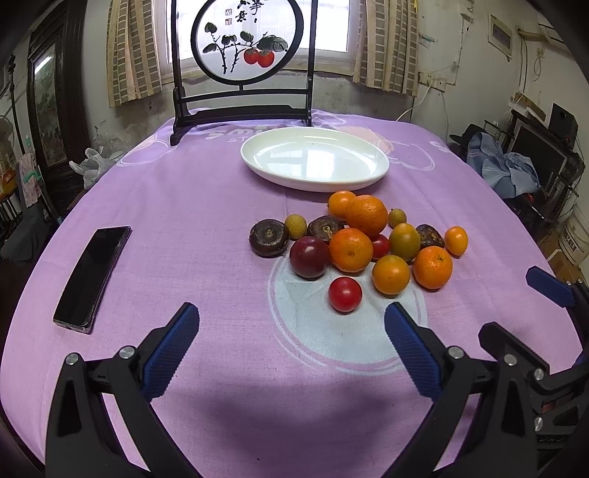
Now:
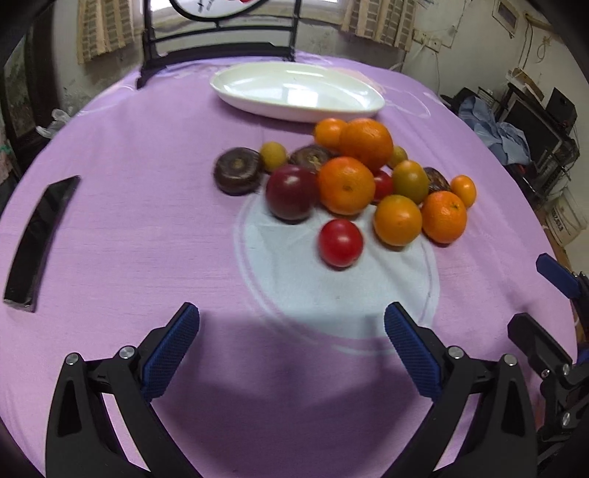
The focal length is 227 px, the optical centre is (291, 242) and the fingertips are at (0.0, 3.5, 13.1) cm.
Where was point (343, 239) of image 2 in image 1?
[346, 292]
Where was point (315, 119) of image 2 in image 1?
[329, 190]
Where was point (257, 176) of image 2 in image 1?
[283, 243]
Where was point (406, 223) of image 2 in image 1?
[395, 277]
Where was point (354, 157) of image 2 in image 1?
[357, 227]
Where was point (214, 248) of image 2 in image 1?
[251, 298]
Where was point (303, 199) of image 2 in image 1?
[318, 262]
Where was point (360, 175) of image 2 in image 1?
[360, 243]
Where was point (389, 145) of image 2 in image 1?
[383, 216]
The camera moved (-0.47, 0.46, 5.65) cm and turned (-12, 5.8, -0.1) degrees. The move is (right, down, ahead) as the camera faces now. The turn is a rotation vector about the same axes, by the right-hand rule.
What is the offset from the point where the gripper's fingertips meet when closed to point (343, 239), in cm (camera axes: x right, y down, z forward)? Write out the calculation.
Same point in image 1: (346, 292)
Lens distortion: small
Without the rotation = (346, 292) rotated by (12, -5.8, 0.1) degrees = (321, 243)
Parallax in x = 321 − 343 = -22 px
Pixels from centre = 321 − 291 = 30 px
Depth = (focal length × move right − pixels from centre × move ahead) ÷ parallax = (227 × (-0.47) − 30 × 5.65) ÷ (-22) = (-106.69 − 169.5) ÷ (-22) = -276.19 ÷ (-22) = 12.6 cm
Right of the camera = (x − centre x) × depth ÷ focal length = (343 − 291) × 12.6 ÷ 227 = 2.9 cm
Down from the camera = (y − centre y) × depth ÷ focal length = (239 − 242) × 12.6 ÷ 227 = -0.2 cm
From the fingertips = (right, down, depth) − fingertips = (2.9, -0.2, 12.6) − (0.0, 3.5, 13.1) = (2.9, -3.7, -0.5) cm
Is that point where the fingertips would close? no
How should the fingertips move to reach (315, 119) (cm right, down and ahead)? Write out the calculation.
Same point in image 1: (329, 190)
Lens distortion: too large to triangulate
Depth ≈ 21.9 cm
Right of the camera ≈ 2.7 cm
Down from the camera ≈ -13.3 cm
From the fingertips = (right, down, depth) − fingertips = (2.7, -13.3, 21.9) − (0.0, 3.5, 13.1) = (2.7, -16.8, 8.8) cm
Is that point where the fingertips would close? no
